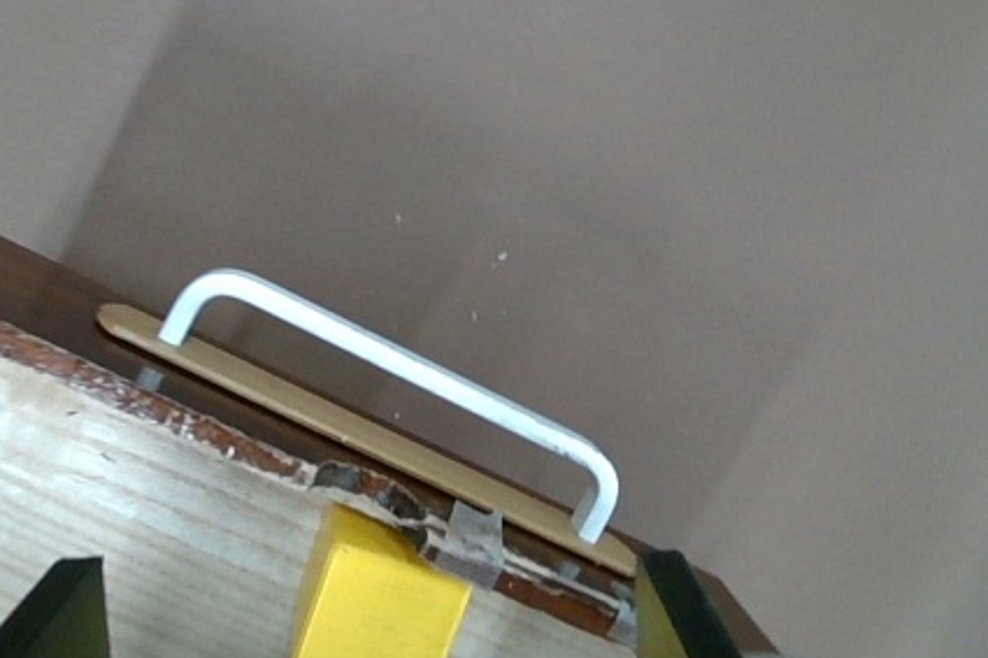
Give the pixel coordinates of a handle. x=403, y=370
In the wrist camera image, does the gripper need to move up or down to point straight at the block at pixel x=375, y=610? Down.
